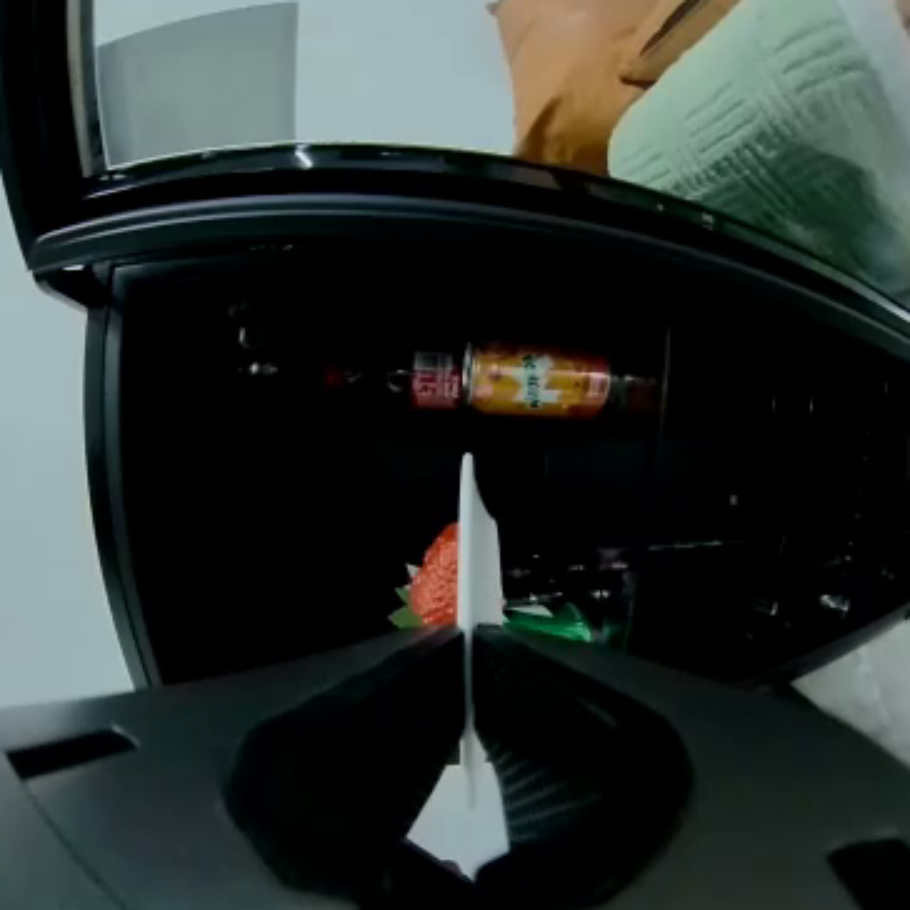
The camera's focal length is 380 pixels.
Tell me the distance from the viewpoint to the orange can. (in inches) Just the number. 10.7
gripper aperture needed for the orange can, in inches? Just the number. 1.9
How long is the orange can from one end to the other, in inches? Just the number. 4.4
